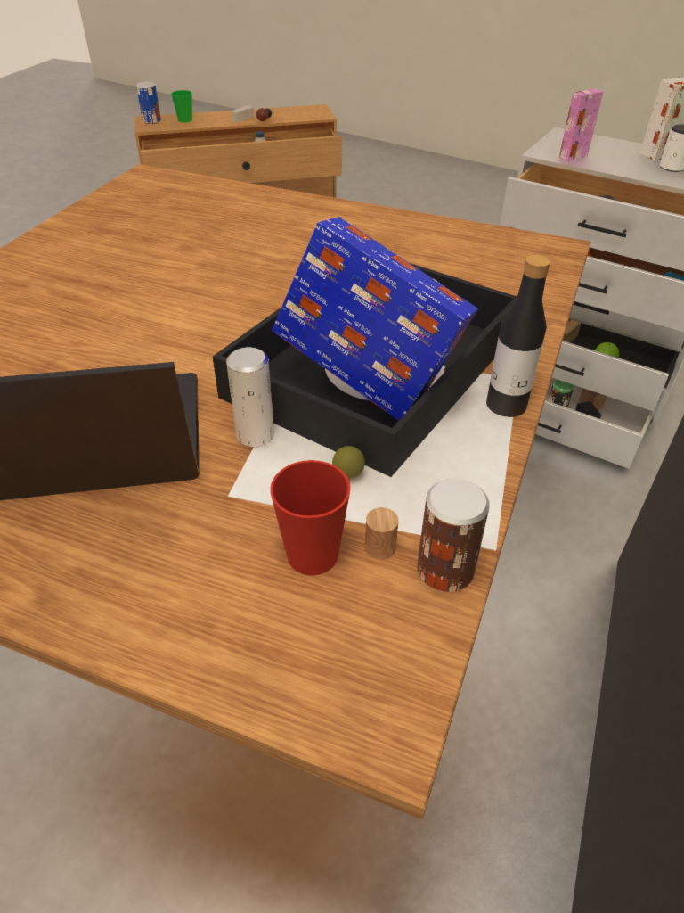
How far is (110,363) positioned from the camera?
109.3cm

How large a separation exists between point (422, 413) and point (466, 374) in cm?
13.8

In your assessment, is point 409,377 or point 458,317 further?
point 409,377

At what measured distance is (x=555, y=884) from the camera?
1377 mm

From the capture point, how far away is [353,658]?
2.350 feet

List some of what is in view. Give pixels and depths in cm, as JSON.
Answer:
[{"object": "cylinder", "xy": [381, 533], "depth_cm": 77.8}, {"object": "can", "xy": [251, 396], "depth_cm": 88.4}]

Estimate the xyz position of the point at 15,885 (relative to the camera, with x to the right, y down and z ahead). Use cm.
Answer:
(-64.9, 85.3, 136.8)

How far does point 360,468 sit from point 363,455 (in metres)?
0.035

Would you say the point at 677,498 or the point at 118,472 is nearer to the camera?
the point at 118,472

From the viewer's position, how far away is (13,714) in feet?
5.336

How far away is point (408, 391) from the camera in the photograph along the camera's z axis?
0.917 meters

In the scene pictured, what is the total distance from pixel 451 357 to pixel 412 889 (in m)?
1.054

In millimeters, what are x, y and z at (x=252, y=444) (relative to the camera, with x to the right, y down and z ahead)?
(-122, -16, 941)

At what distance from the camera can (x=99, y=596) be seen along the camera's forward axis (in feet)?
2.528

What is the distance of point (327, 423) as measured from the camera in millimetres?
918

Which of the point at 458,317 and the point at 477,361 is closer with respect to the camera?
the point at 458,317

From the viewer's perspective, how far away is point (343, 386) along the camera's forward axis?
3.345 ft

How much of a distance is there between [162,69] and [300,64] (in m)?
1.254
